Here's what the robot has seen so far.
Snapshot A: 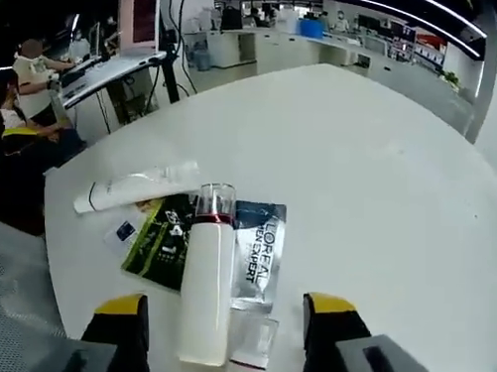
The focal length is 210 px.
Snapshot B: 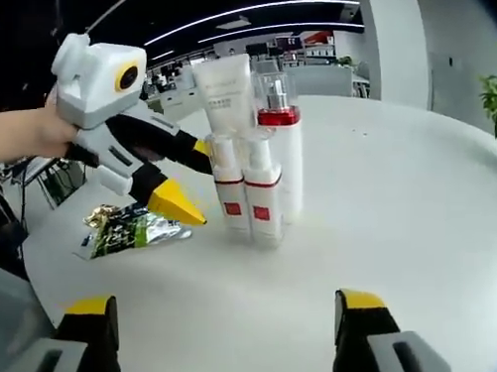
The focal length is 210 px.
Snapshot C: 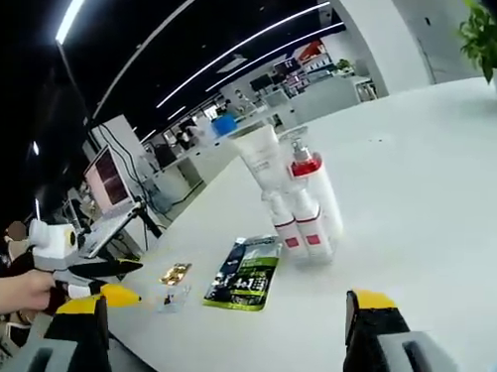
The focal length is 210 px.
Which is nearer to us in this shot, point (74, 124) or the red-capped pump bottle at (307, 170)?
red-capped pump bottle at (307, 170)
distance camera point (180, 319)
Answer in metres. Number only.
0.273
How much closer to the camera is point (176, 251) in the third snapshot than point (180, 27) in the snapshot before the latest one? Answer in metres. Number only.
3.148
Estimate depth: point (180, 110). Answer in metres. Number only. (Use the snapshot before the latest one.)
2.691
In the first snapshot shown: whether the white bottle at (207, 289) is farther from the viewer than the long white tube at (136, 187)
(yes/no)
No.
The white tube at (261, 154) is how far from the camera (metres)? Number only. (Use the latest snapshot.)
0.269
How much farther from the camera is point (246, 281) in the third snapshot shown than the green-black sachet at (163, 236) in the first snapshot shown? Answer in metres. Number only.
0.084
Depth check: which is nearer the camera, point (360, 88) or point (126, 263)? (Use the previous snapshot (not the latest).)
point (126, 263)
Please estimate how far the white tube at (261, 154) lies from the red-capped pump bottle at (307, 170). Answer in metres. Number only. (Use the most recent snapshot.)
0.063
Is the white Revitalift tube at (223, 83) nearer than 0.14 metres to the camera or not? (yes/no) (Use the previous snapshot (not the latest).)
No.
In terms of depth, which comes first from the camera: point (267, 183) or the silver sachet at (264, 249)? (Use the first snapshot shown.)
silver sachet at (264, 249)
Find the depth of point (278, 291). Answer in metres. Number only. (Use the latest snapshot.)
0.252
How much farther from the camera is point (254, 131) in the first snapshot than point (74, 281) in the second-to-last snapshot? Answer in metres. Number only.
0.170
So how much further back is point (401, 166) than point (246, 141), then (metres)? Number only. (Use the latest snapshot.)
0.068
